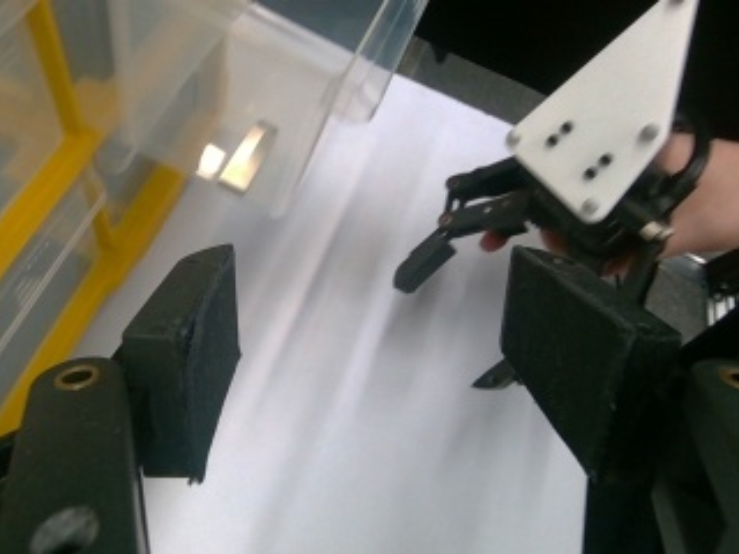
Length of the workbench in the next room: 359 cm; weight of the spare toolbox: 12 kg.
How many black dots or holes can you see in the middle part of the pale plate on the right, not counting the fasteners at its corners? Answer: Four
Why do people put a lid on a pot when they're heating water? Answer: A lid keeps heat and steam in, so the water boils faster.
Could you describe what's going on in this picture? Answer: Dark gripper jaws frame a white surface in the foreground, with clear plastic and a yellow frame on the left. On the right, a person's hand is at another black gripper device topped with a pale flat plate. The picture is a little blurry.
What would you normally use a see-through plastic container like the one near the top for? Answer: Storing things
From where this photo was taken, how far away is point [289, 398]? Reply in plain English. Answer: 12 inches, roughly.
Range to point [114, 255]? Reply in plain English. Answer: The camera is 11 inches from point [114, 255].
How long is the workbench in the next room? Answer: 359 cm
